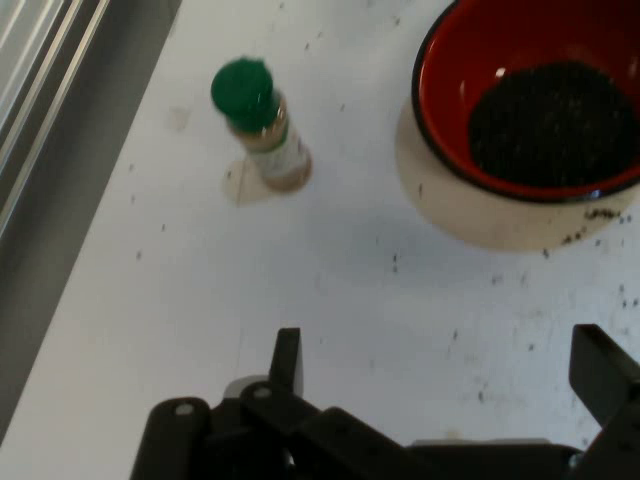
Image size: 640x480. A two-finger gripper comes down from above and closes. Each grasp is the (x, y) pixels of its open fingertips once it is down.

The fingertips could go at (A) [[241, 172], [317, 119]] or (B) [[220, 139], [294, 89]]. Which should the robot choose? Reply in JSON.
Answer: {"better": "B", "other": "slips"}

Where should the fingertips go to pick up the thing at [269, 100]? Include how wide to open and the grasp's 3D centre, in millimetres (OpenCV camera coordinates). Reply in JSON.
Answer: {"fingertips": [[213, 140], [299, 86]], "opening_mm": 56, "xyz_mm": [-35, -70, 335]}

